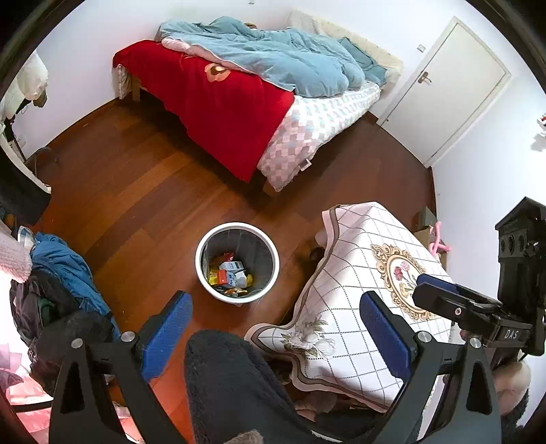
Which would the camera see as farther away: the reddish-brown wooden floor seen at (136,191) or the tabletop seen at (358,259)?
Answer: reddish-brown wooden floor
Quick one: depth of the dark grey liner seen at (256,256)? Give it in centimetres. Round it. Just the number.
Answer: 71
what is distance of the white-and-blue carton seen at (233,265) to the camera
Give it in centimetres. Round it. Just the number.
Answer: 73
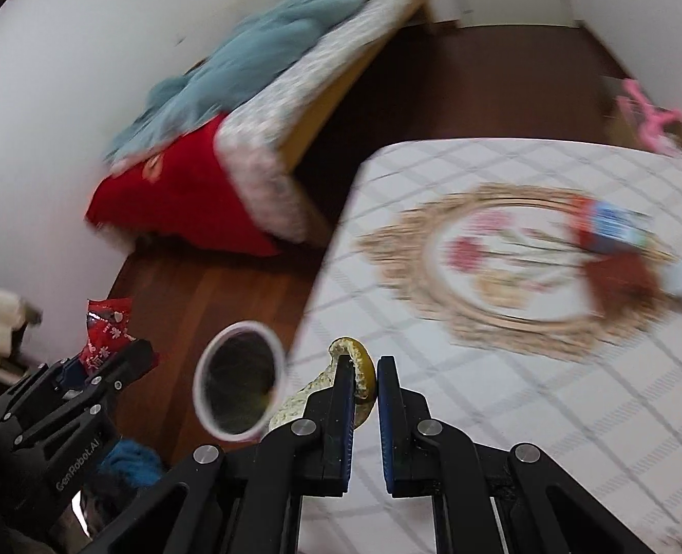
Which would the camera see as farther away: point (568,174) or the white table seen at (547,398)?
Answer: point (568,174)
Quick one: depth of the dark red wrapper seen at (619,280)? Give it in centimetres. Round it. Just the number.
Answer: 22
what is distance of the blue-and-red carton seen at (608,227) to the camera
Give it in centimetres. Round it. Just the number.
Answer: 22
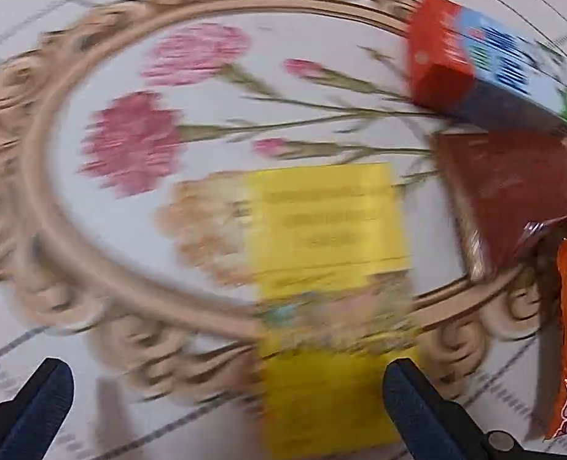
Which would the camera see as farther away: point (40,407) or point (334,437)?
Answer: point (334,437)
Quick one: depth of the flat yellow box seen at (327,264)? Give it in centimetres. Round it. Just the number.
Answer: 13
what is distance of point (168,305) to the camera
Give it in centimetres. Round it. Just the number.
Answer: 12
